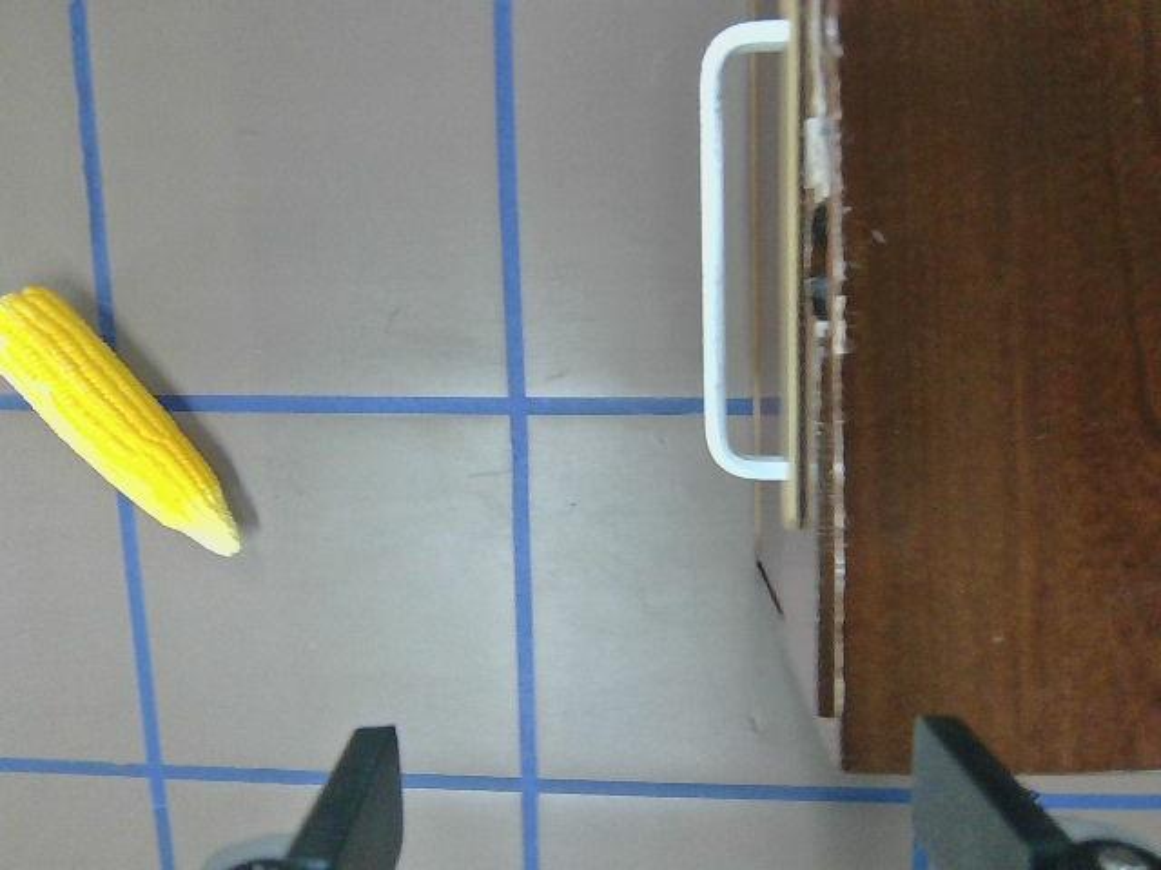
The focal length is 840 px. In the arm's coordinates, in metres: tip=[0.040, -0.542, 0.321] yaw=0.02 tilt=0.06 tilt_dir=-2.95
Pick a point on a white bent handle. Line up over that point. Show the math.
White bent handle: at (748, 37)
Going straight down, the gripper lands at: (645, 466)
Error right in the image ≈ 0.039 m
Error up in the image ≈ 0.180 m
Image right, in the arm's axes = (cos(yaw), sin(yaw)) = (cos(0.02), sin(0.02)) = (1.000, 0.020)
Image up, in the arm's axes = (-sin(yaw), cos(yaw)) = (-0.020, 1.000)
Move = error right × image right + error up × image up = 0.039 × (1.000, 0.020) + 0.180 × (-0.020, 1.000) = (0.035, 0.181) m
Target = tip + move = (0.040, -0.542) + (0.035, 0.181) = (0.075, -0.361) m
Length of the move = √(0.035² + 0.181²) = 0.184 m
Lined up before moving (within 0.02 m)? 0.184 ≥ 0.02, so no
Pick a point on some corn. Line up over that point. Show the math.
Corn: at (69, 376)
Going straight down, the gripper lands at: (645, 466)
Error right in the image ≈ -0.313 m
Error up in the image ≈ 0.061 m
Image right, in the arm's axes = (cos(yaw), sin(yaw)) = (cos(0.02), sin(0.02)) = (1.000, 0.020)
Image up, in the arm's axes = (-sin(yaw), cos(yaw)) = (-0.020, 1.000)
Move = error right × image right + error up × image up = -0.313 × (1.000, 0.020) + 0.061 × (-0.020, 1.000) = (-0.314, 0.055) m
Target = tip + move = (0.040, -0.542) + (-0.314, 0.055) = (-0.274, -0.487) m
Length of the move = √((-0.314)² + 0.055²) = 0.319 m
Lined up before moving (within 0.02 m)? 0.319 ≥ 0.02, so no
